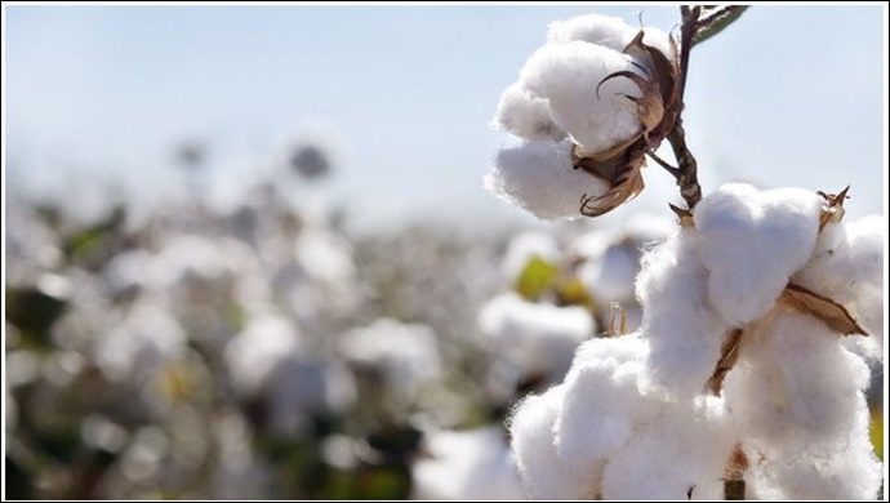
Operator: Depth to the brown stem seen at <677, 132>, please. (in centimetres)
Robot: 81.4 cm
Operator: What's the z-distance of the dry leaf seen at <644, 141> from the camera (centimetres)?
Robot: 82.1 cm
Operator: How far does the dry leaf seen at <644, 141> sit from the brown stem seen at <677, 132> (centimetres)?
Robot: 1.5 cm
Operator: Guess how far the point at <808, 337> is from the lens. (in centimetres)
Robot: 81.2 cm
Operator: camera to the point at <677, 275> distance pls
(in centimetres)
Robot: 80.8 cm
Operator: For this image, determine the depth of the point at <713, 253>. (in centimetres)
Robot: 80.0 cm
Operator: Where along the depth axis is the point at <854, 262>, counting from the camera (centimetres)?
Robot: 80.6 cm
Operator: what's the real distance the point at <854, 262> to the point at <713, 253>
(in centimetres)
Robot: 5.6 cm
